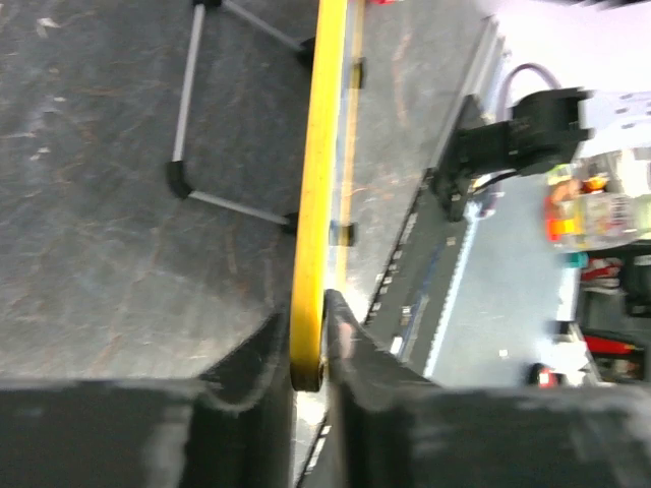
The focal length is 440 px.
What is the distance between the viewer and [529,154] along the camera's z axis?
0.52 meters

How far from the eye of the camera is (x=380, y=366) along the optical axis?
0.09 metres

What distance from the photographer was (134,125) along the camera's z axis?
0.27m

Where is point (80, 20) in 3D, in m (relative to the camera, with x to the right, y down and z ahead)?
(-0.143, -0.130, 0.251)

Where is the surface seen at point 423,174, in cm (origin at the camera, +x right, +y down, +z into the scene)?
(11.7, -8.4, 53.1)

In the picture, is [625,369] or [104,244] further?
[625,369]

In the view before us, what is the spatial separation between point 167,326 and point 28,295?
8.0 cm

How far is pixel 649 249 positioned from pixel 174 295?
4362 mm

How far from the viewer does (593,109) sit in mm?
483

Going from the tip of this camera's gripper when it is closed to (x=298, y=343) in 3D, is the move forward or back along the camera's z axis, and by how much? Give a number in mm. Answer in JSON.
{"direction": "back", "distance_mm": 57}

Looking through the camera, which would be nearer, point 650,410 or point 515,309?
point 650,410

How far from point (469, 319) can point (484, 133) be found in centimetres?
24.2

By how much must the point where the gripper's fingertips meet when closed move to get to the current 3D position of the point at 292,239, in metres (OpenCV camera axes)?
(-0.022, -0.023, 0.215)

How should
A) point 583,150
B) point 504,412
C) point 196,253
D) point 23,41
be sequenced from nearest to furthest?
point 504,412 < point 23,41 < point 196,253 < point 583,150

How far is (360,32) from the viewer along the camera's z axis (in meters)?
0.46

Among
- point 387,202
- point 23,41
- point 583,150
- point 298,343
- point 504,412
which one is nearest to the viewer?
point 504,412

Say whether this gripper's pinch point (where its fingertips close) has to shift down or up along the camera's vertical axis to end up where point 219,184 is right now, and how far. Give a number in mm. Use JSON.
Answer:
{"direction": "up", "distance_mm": 62}

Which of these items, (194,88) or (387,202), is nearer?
(194,88)

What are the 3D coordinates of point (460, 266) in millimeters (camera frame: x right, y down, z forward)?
(175, 30, 576)

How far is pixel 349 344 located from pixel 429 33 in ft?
1.88

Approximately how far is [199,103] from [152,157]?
57mm

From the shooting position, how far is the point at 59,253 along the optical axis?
0.769ft

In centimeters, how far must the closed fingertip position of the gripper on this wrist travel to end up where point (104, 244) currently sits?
16.2

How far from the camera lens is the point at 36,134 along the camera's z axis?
230mm

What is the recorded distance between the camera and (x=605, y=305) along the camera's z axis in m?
4.15

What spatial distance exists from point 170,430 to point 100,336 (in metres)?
0.25

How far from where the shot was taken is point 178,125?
0.961ft
